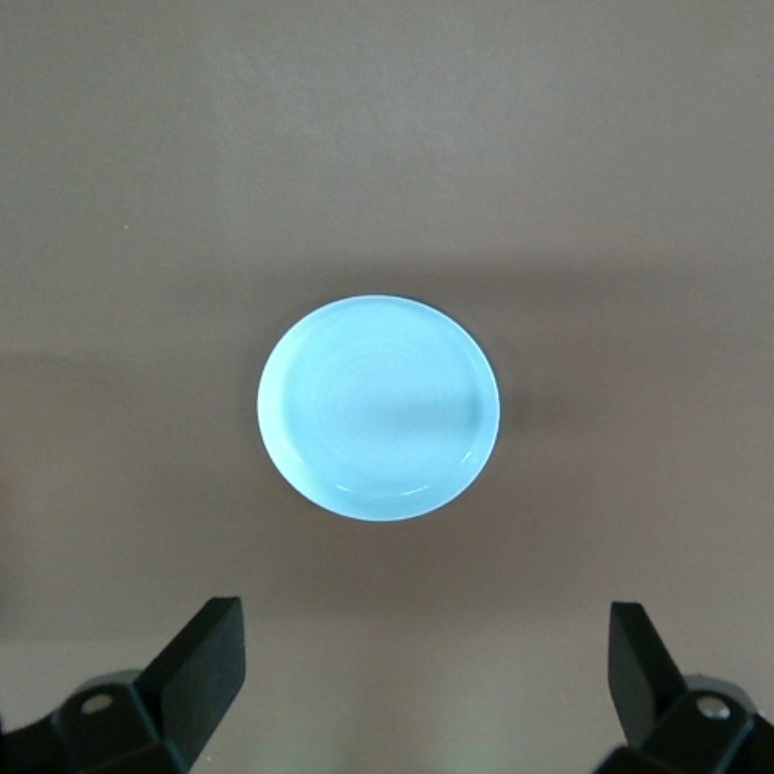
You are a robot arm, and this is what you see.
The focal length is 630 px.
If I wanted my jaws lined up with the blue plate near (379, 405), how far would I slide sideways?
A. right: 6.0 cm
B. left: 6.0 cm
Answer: B. left: 6.0 cm
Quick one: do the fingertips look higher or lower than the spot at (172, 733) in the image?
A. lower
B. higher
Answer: B. higher
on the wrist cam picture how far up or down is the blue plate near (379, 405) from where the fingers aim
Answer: Up: 0.9 cm.
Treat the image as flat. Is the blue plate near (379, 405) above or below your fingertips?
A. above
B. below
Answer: A. above
